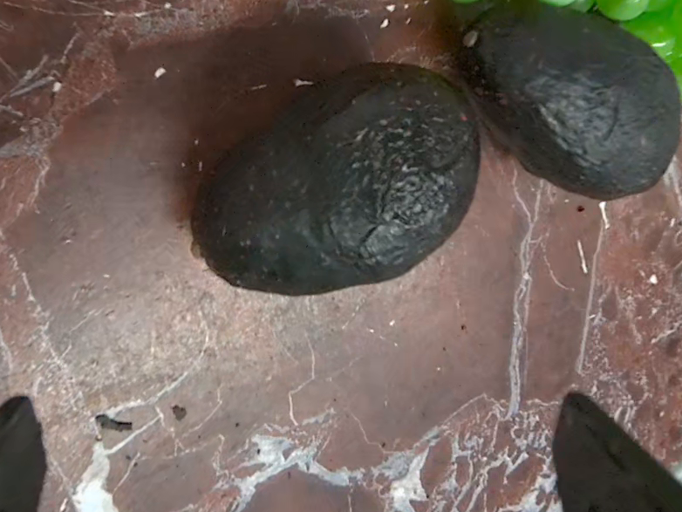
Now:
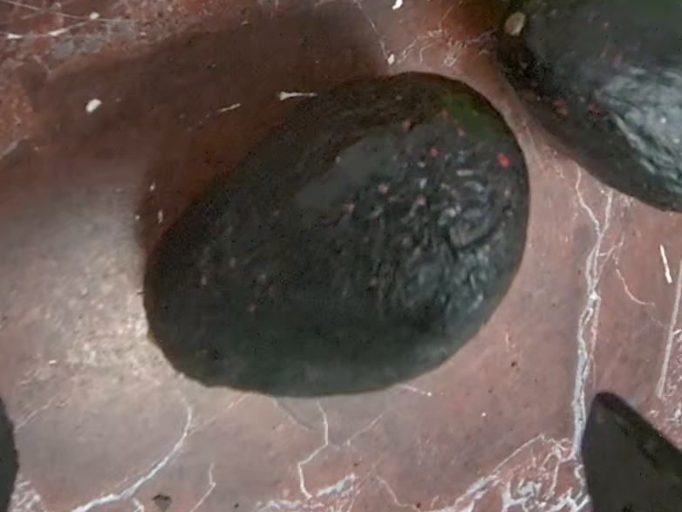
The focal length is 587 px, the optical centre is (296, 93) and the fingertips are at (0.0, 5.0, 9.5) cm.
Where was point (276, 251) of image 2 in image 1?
[307, 165]
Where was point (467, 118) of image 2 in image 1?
[439, 85]
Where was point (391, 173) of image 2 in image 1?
[389, 112]
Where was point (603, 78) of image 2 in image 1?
[531, 76]
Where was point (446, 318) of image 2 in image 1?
[423, 221]
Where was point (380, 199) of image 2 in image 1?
[382, 129]
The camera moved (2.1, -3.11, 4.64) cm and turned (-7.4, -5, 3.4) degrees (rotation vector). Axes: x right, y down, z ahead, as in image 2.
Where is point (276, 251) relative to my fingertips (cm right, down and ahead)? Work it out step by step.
Same point in image 1: (307, 165)
Lens distortion: small
Without the rotation = (307, 165) rotated by (7.4, 5, -3.4) degrees = (360, 87)
Disparity in y = 87 − 251 = -164 px
Pixels from centre = 87 − 93 = -6 px
Depth = (focal length × move down − pixels from centre × move ahead) ÷ disparity = (587 × (-3.11) − (-6) × 4.64) ÷ (-164) = (-1825.57 − (-27.84)) ÷ (-164) = -1797.73 ÷ (-164) = 11.0 cm
Right of the camera ≈ -0.4 cm
Down from the camera ≈ 2.8 cm
From the fingertips = (right, down, depth) − fingertips = (-0.4, 2.8, 11.0) − (0.0, 5.0, 9.5) = (-0.4, -2.2, 1.5) cm
If I closed now, would that point be between the fingertips? no
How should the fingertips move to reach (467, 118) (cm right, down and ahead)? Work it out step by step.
Same point in image 1: (439, 85)
Lens distortion: small
Without the rotation = (439, 85) rotated by (7.4, 5, -3.4) degrees = (494, -3)
Disparity in y = -3 − 118 = -121 px
Pixels from centre = -3 − 93 = -96 px
Depth = (focal length × move down − pixels from centre × move ahead) ÷ disparity = (587 × (-3.11) − (-96) × 4.64) ÷ (-121) = (-1825.57 − (-445.44)) ÷ (-121) = -1380.13 ÷ (-121) = 11.4 cm
Right of the camera = (x − centre x) × depth ÷ focal length = (467 − 296) × 11.4 ÷ 587 = 3.3 cm
Down from the camera = (y − centre y) × depth ÷ focal length = (118 − 93) × 11.4 ÷ 587 = 0.5 cm
From the fingertips = (right, down, depth) − fingertips = (3.3, 0.5, 11.4) − (0.0, 5.0, 9.5) = (3.3, -4.5, 1.9) cm
If I closed now, would that point be between the fingertips? no
